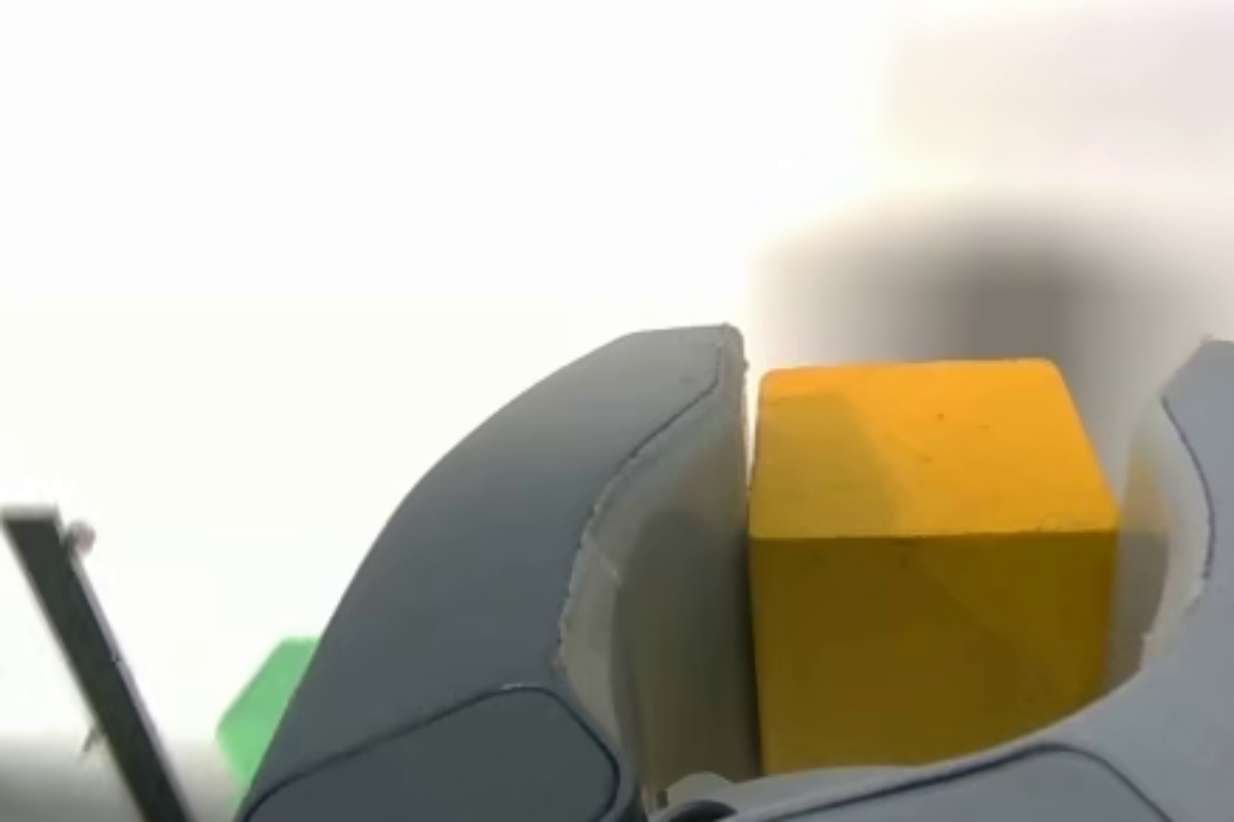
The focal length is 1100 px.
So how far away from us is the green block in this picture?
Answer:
About 286 mm.
